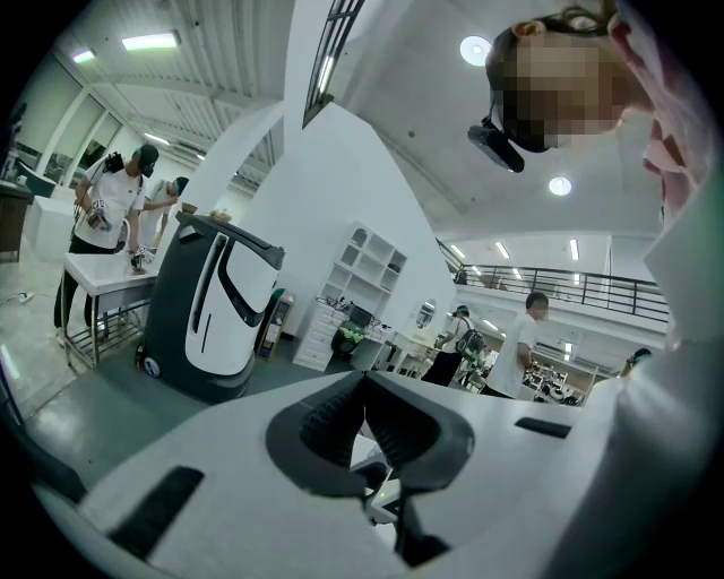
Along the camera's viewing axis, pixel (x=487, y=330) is 230 inches out.
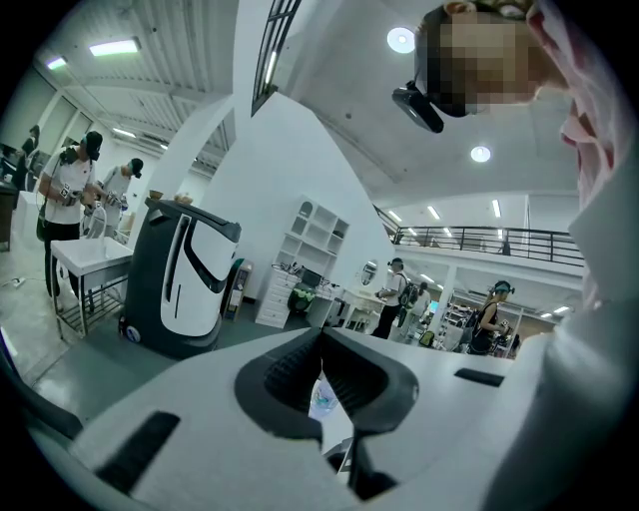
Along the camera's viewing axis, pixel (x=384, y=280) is 135 inches out.
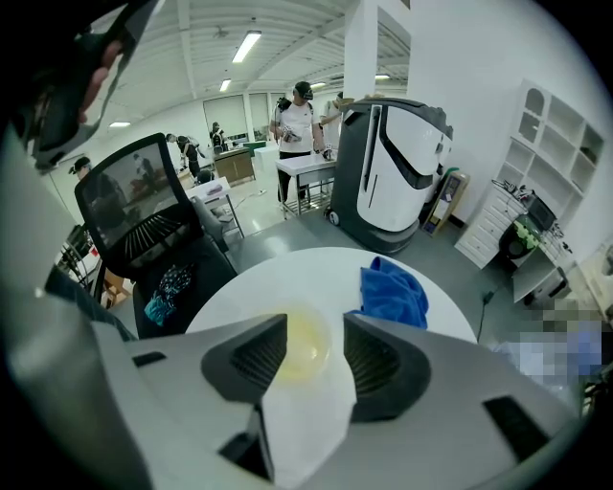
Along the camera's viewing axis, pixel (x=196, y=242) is 23 inches out.
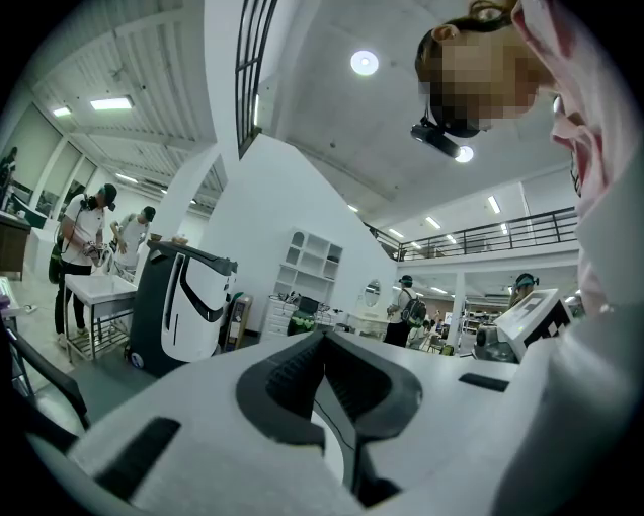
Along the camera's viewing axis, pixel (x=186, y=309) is 32 inches out.
